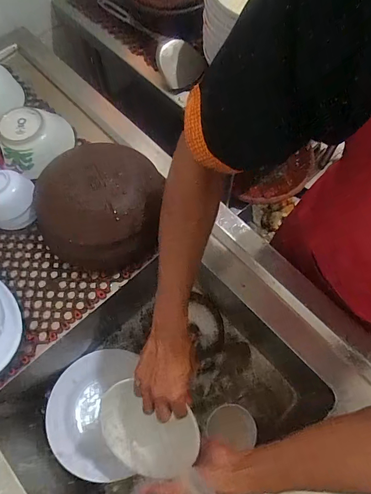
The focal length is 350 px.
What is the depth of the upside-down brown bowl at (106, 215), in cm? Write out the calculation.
Opposite edges: (33, 205), (161, 205)
True span ~ 20.8 cm
Span in the image = 161 - 33 = 128 px
Depth = focal length * true span / span in the image = 350 * 20.8 / 128 = 56.9 cm
